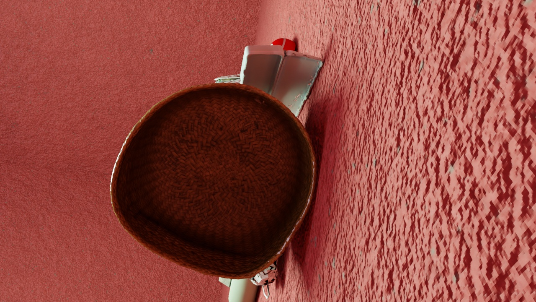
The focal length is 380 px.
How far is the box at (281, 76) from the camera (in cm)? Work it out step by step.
Opposite edges: (243, 54), (312, 86)
Physical span: about 14.1 cm
Span in the image = sqrt((312 - 243)^2 + (86 - 54)^2) = 76 px
Distance = focal length * physical span / span in the image = 380 * 14.1 / 76 = 70.5 cm
